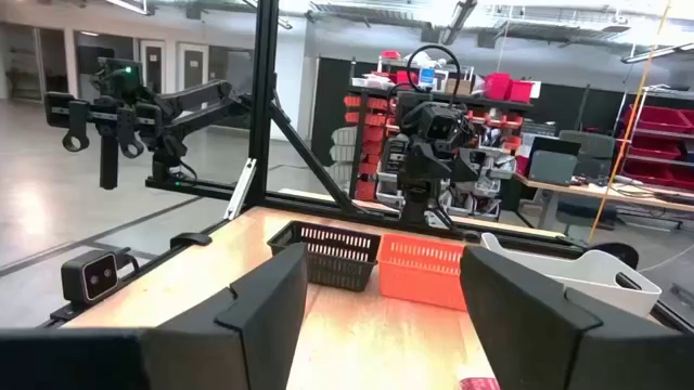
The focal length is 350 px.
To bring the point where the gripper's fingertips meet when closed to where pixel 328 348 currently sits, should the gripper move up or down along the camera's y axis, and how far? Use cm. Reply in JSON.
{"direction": "down", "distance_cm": 14.0}

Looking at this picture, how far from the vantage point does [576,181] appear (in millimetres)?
2110

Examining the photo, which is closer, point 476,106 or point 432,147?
point 432,147

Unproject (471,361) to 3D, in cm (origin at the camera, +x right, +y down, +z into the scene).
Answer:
(13.1, 17.6, 37.1)

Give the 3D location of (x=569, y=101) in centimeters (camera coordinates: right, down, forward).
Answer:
(264.5, -114.3, 414.9)

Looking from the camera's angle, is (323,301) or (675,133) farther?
(675,133)

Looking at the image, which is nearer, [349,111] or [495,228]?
[495,228]

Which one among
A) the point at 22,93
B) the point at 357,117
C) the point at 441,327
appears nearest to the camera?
the point at 441,327

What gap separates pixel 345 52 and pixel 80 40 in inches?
126.27

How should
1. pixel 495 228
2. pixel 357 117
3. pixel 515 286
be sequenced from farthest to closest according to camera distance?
pixel 357 117 → pixel 495 228 → pixel 515 286

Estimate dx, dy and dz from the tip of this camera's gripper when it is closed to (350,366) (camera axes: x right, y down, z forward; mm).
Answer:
(-9, 149, 233)

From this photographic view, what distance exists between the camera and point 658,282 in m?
2.56

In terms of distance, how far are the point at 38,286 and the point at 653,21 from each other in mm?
5896

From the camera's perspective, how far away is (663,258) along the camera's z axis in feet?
9.68

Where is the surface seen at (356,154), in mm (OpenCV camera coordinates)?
(61, -350, 2900)

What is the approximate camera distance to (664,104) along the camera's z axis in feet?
12.41

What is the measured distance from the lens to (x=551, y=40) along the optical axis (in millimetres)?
4167

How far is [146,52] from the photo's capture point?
14.061 feet

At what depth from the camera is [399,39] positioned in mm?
4359

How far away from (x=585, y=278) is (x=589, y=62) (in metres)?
4.82

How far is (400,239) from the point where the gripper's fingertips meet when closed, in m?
0.46

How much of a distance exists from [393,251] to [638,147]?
430.6 centimetres

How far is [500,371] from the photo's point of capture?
8.3 centimetres

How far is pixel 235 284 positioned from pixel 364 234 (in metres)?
0.48

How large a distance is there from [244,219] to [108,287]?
305 mm

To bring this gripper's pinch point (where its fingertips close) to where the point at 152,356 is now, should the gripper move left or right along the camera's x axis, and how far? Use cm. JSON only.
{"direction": "left", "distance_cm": 3.1}

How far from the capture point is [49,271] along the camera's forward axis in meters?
1.98
